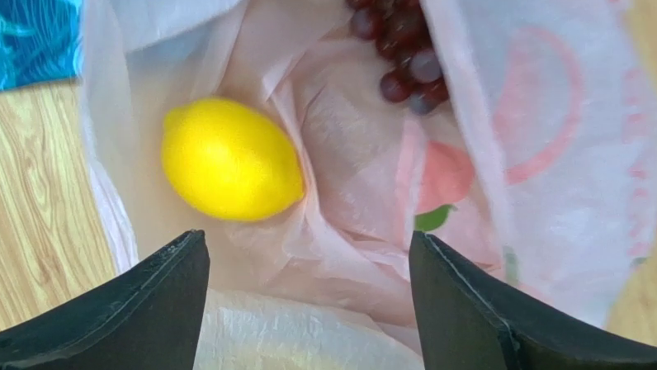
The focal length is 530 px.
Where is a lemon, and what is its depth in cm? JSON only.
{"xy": [229, 156], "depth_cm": 28.7}
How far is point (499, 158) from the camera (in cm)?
23.4
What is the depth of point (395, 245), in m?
0.345
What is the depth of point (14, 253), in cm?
34.0
